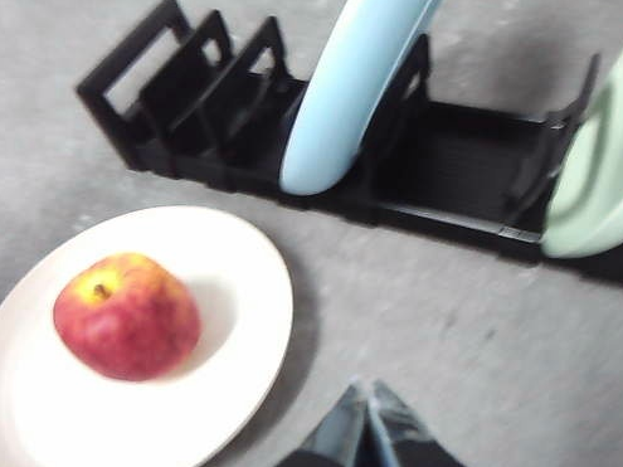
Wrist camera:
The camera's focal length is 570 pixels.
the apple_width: 7.3 cm.
